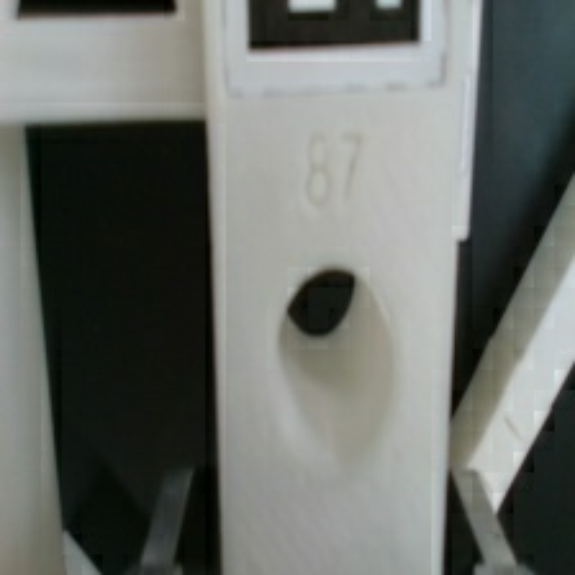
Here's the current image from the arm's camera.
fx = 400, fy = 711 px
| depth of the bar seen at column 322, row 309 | 9 in |
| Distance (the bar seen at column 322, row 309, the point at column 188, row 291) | 3 in |
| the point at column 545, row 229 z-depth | 9 in |
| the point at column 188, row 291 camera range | 9 in |
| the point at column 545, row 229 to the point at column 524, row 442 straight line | 3 in |
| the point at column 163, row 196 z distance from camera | 9 in |
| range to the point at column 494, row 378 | 8 in |
